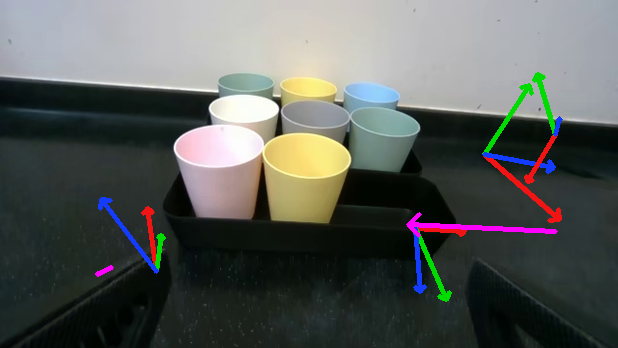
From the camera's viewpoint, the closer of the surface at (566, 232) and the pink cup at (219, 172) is the pink cup at (219, 172).
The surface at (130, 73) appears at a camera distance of forty-seven centimetres.
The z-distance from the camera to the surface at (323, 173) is thirty centimetres.
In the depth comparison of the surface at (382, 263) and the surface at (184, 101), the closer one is the surface at (382, 263).
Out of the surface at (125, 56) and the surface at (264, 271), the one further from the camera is the surface at (125, 56).
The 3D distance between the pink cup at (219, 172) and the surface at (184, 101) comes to twenty-nine centimetres.
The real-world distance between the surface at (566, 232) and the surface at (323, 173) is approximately twenty-nine centimetres.
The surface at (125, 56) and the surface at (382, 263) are forty-five centimetres apart.
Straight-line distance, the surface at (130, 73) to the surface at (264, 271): thirty-nine centimetres.
